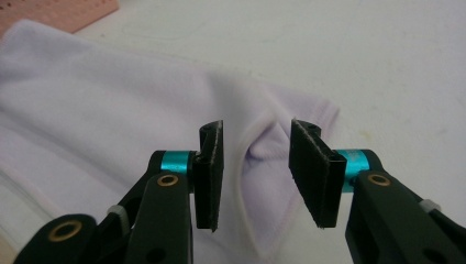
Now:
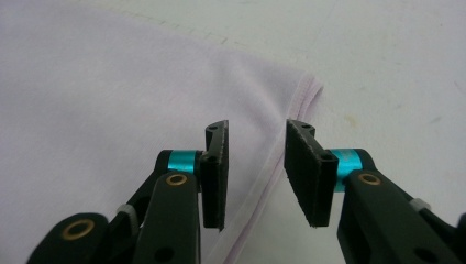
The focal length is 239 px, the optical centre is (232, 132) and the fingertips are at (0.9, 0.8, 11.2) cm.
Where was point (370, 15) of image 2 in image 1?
[376, 46]
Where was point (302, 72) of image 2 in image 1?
[319, 96]
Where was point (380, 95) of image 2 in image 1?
[390, 112]
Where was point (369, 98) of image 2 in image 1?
[381, 115]
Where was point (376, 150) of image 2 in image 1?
[389, 158]
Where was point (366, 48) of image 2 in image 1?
[374, 74]
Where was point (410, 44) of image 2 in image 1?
[413, 68]
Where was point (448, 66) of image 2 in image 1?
[450, 85]
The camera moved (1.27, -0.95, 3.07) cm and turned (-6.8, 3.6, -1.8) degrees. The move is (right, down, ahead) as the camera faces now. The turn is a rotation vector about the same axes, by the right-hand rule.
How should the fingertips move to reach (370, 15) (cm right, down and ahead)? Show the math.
In image 1: (376, 46)
Lens distortion: small
Without the rotation = (376, 46) rotated by (6.8, -3.6, 1.8) degrees = (366, 21)
Disparity in y = 21 - 15 = 6 px, too small to triangulate
Depth ≈ 22.9 cm
Right of the camera ≈ 13.4 cm
Down from the camera ≈ -11.3 cm
From the fingertips = (right, down, depth) - fingertips = (13.4, -11.3, 22.9) - (0.9, 0.8, 11.2) = (12.5, -12.1, 11.7) cm
Is that point where the fingertips would close? no
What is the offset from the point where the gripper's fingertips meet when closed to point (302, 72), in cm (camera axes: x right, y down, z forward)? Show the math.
In image 1: (319, 96)
Lens distortion: small
Without the rotation = (319, 96) rotated by (6.8, -3.6, 1.8) degrees = (306, 70)
Disparity in x = 306 - 302 = 4 px, too small to triangulate
Depth ≈ 19.3 cm
Right of the camera = (x - centre x) · depth / focal length = (302 - 232) · 19.3 / 239 = 5.7 cm
Down from the camera = (y - centre y) · depth / focal length = (72 - 132) · 19.3 / 239 = -4.8 cm
From the fingertips = (right, down, depth) - fingertips = (5.7, -4.8, 19.3) - (0.9, 0.8, 11.2) = (4.8, -5.6, 8.1) cm
Is that point where the fingertips would close? no
